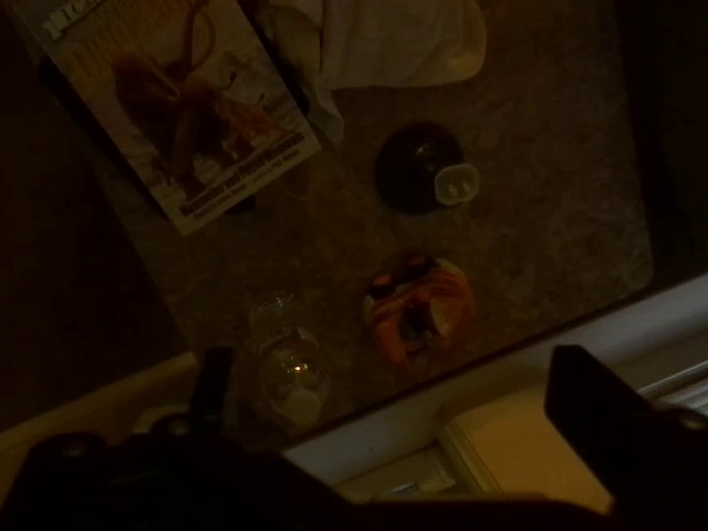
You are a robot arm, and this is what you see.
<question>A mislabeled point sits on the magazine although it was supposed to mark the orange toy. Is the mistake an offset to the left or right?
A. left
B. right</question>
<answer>A.</answer>
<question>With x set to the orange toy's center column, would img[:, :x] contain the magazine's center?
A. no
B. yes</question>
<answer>B.</answer>
